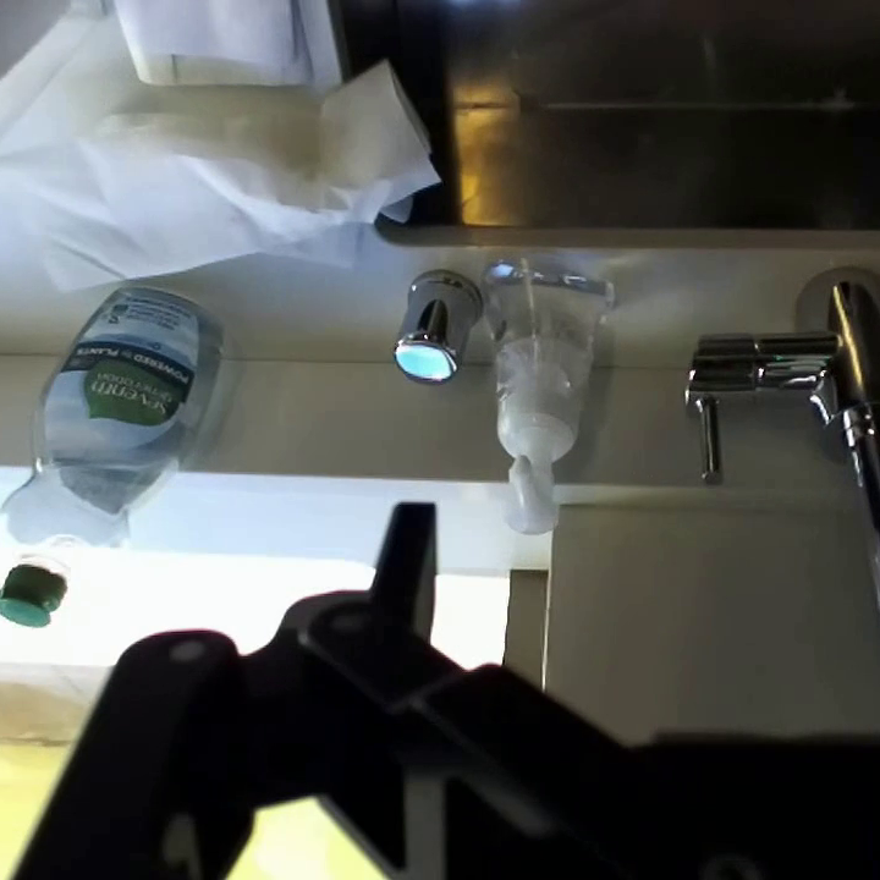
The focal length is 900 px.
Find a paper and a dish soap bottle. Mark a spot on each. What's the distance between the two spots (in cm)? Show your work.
Paper: at (172, 193), depth ≈ 47.2 cm
Dish soap bottle: at (128, 389), depth ≈ 52.9 cm
Gap in the image plane ≈ 11.0 cm
Depth gap = 52.9 − 47.2 = 5.7 cm
Straight-line distance = √(gap in the image plane² + depth gap²) = √(11.0² + 5.7²) = 12.4 cm
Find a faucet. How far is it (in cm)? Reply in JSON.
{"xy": [829, 364], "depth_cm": 49.2}
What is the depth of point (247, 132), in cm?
46.0
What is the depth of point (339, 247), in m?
0.538
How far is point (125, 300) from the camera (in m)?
0.571
